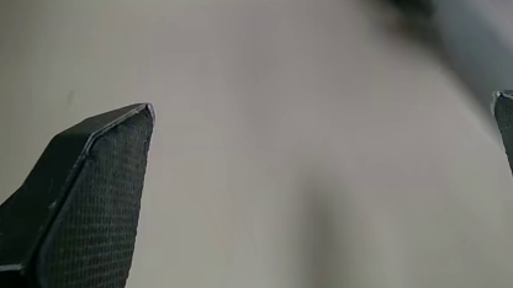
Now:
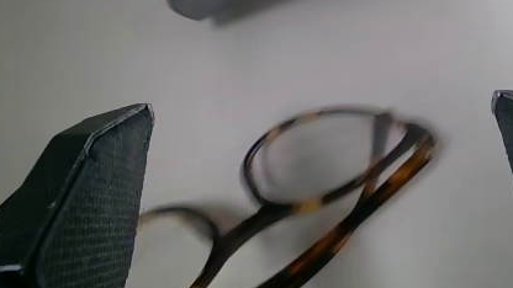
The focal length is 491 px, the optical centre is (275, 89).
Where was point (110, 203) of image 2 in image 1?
on the gripper
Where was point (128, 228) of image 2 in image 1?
on the gripper
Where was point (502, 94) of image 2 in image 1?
on the gripper
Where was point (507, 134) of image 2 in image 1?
on the gripper
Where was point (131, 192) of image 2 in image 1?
on the gripper
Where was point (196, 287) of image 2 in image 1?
out of view
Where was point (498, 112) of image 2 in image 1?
on the gripper
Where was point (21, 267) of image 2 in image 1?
on the gripper
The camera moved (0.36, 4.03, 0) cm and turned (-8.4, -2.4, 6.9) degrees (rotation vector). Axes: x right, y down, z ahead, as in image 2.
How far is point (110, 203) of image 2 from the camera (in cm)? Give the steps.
Same point in image 1: it moves with the camera, so can't triangulate
Depth ≈ 7.7 cm
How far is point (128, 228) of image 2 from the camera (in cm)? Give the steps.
Same point in image 1: it moves with the camera, so can't triangulate
Depth ≈ 8.5 cm
